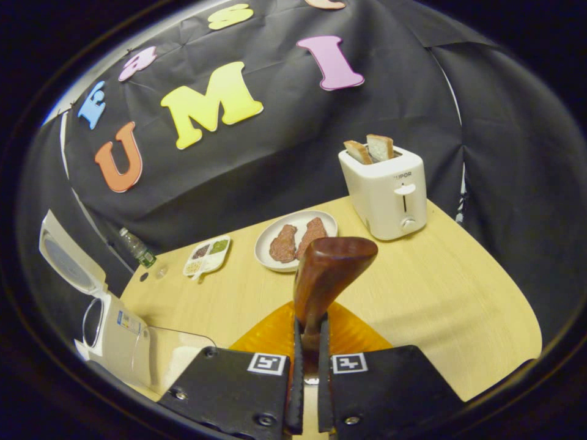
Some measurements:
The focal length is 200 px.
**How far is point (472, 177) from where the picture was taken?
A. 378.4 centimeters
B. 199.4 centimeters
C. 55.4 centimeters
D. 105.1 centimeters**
C

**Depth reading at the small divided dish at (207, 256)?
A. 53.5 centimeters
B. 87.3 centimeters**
A

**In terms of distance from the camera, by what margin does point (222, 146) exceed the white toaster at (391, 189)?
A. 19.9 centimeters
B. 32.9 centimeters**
B

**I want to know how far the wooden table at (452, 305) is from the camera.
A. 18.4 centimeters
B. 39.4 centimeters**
A

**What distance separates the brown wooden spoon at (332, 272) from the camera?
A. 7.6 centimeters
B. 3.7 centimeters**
A

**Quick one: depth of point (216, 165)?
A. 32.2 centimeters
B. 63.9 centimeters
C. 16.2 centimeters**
B

